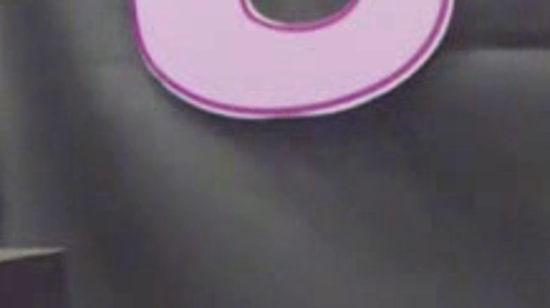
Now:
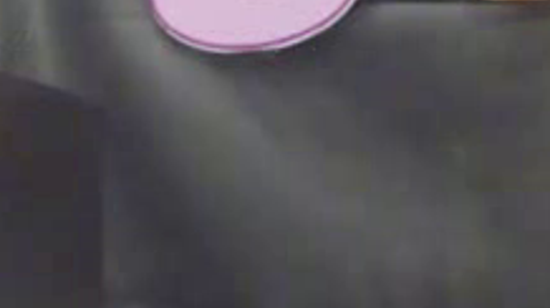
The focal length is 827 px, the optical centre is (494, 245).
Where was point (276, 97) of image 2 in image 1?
[325, 185]
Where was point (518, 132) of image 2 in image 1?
out of view
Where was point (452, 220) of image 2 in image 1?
out of view
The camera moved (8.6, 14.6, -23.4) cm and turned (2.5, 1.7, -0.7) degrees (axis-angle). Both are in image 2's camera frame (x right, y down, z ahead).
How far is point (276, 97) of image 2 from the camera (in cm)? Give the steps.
Same point in image 1: (325, 185)
Lens distortion: too large to triangulate
Depth ≈ 81.6 cm
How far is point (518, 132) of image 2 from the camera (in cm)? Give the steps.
Same point in image 1: out of view, so can't triangulate
Depth ≈ 79.3 cm
